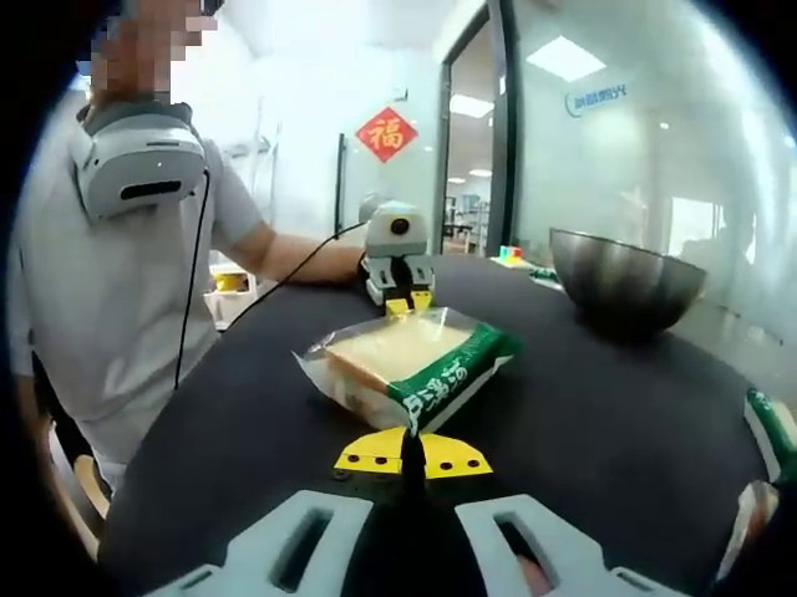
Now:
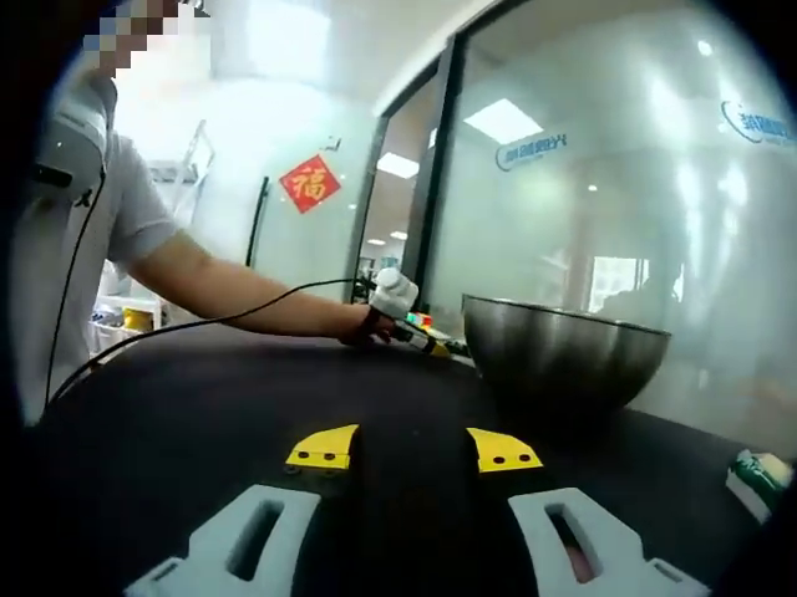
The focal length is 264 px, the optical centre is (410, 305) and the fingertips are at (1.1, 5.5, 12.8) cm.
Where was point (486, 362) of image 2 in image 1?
[569, 286]
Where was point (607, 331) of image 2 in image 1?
[655, 261]
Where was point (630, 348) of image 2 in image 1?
[673, 277]
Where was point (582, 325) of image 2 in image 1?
[636, 255]
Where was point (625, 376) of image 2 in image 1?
[670, 300]
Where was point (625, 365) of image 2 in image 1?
[669, 290]
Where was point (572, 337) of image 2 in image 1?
[629, 265]
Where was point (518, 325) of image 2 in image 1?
[589, 254]
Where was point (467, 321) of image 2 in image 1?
[554, 251]
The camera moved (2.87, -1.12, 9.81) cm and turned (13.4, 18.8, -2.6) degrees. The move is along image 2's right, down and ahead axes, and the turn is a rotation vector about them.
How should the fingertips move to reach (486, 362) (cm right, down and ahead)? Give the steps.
In image 1: (569, 286)
Lens distortion: too large to triangulate
Estimated depth ≈ 25.5 cm
Right of the camera ≈ 7.7 cm
Down from the camera ≈ 5.8 cm
From the fingertips = (right, down, depth) − fingertips = (7.7, 5.8, 25.5) − (1.1, 5.5, 12.8) = (6.6, 0.3, 12.7) cm
Would the fingertips close on that exact spot? no
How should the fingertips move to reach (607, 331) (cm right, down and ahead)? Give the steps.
In image 1: (655, 261)
Lens distortion: too large to triangulate
Estimated depth ≈ 16.3 cm
Right of the camera ≈ 15.3 cm
Down from the camera ≈ 2.0 cm
From the fingertips = (right, down, depth) − fingertips = (15.3, 2.0, 16.3) − (1.1, 5.5, 12.8) = (14.2, -3.5, 3.5) cm
Would the fingertips close on that exact spot? no
